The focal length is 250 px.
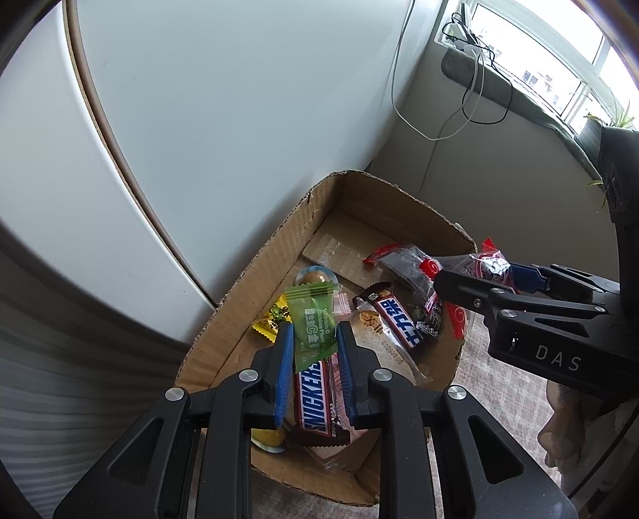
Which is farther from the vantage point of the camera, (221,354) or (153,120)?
(221,354)

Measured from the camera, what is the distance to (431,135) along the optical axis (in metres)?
0.516

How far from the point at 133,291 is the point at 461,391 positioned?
5.37 inches

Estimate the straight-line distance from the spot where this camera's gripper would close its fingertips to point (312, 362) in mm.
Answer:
19

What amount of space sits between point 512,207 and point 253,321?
70.4cm

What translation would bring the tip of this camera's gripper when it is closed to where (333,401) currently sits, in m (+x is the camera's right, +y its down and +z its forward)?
(0.012, 0.052, 0.009)

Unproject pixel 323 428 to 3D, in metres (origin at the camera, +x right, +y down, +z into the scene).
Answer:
(0.005, 0.105, 0.133)

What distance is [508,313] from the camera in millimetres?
76

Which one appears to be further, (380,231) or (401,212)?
(380,231)

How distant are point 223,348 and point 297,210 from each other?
0.424ft

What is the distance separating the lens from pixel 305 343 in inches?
4.66

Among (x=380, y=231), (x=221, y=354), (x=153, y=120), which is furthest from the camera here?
(x=380, y=231)

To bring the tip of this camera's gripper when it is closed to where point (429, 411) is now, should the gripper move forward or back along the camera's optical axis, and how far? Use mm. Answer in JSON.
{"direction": "back", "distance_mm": 69}

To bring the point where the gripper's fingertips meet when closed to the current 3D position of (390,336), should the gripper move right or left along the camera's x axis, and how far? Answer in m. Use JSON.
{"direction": "right", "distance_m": 0.059}

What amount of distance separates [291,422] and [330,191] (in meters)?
0.212

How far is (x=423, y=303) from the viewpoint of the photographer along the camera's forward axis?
20.7cm

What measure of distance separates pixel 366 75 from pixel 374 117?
0.444 ft

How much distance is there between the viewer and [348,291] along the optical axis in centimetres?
23.6

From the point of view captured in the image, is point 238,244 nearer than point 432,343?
Yes

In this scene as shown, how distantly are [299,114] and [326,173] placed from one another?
0.446ft

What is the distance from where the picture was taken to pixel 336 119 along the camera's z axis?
21.2 centimetres

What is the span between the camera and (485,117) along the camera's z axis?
39.1 centimetres

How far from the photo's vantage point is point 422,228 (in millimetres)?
244

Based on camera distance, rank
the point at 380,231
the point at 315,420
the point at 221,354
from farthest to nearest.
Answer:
the point at 380,231, the point at 221,354, the point at 315,420

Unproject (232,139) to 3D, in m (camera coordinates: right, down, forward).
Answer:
(-0.042, -0.065, 0.109)

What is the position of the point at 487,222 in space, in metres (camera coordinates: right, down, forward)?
(0.513, -0.129, 0.593)

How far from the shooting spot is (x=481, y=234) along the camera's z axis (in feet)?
2.090
